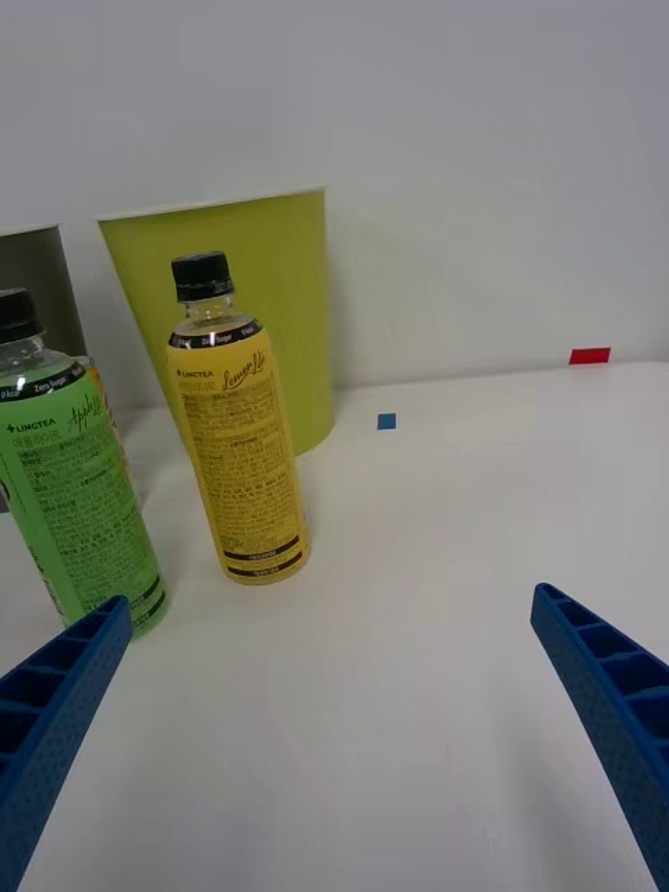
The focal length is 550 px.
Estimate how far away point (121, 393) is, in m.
0.689
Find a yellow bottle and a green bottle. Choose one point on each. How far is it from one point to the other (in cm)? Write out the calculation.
Yellow bottle: pixel (237, 446), depth ~ 31.4 cm
Green bottle: pixel (75, 502), depth ~ 28.3 cm
Difference across the image ~ 8.4 cm
Depth difference = 31.4 - 28.3 = 3.1 cm
Distance = sqrt(difference across the image**2 + depth difference**2) = sqrt(8.4**2 + 3.1**2) = 9.0 cm
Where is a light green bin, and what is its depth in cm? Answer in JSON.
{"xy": [264, 251], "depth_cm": 42.2}
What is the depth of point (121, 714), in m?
0.286
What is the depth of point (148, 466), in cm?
54.4
